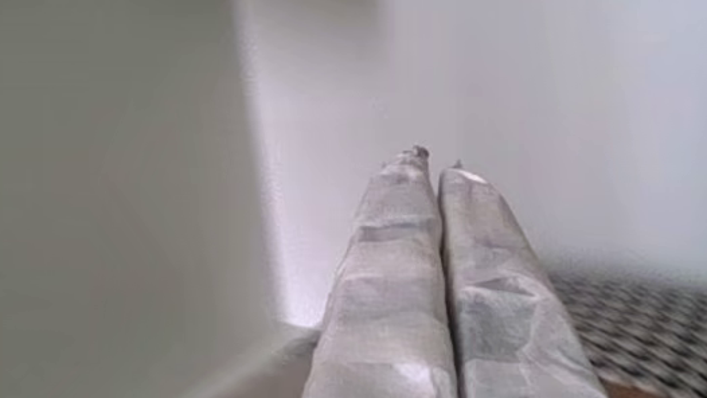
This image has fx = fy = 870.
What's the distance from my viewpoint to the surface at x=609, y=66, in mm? around 621 millimeters
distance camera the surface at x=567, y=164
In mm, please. around 653 millimeters
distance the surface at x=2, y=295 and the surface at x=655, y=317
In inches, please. around 18.6 inches
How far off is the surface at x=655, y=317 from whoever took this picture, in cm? around 62.6 centimeters
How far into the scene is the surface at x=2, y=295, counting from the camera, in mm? around 617 millimeters
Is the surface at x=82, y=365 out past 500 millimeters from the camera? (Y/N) Y
